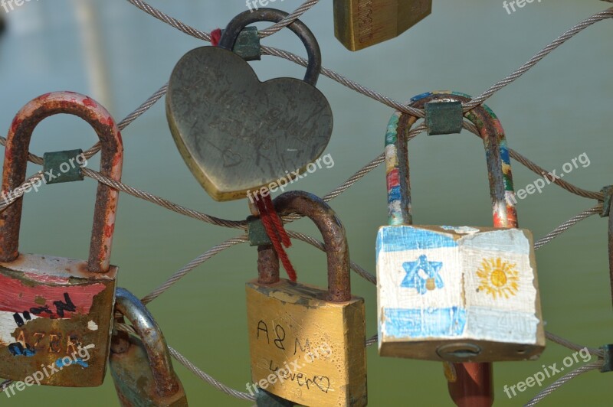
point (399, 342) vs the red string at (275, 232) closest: point (399, 342)
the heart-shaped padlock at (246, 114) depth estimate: 37.6 centimeters
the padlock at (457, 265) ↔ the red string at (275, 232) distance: 8.3 centimeters
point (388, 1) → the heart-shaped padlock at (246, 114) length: 7.6 centimeters
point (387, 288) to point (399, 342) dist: 1.7 centimeters
